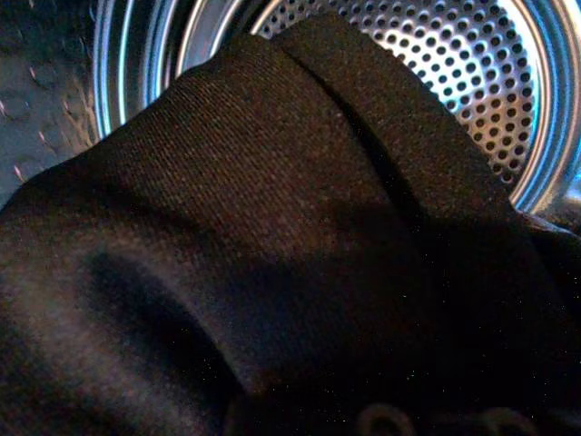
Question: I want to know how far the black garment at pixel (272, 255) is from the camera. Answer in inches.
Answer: 2.2

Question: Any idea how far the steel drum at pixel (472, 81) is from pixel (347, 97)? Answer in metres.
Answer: 0.358

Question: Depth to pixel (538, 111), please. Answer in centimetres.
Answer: 34.4

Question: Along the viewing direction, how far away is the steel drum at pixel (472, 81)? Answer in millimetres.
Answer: 364

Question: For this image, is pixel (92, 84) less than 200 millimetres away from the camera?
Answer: nope

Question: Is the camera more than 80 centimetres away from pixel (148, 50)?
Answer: nope

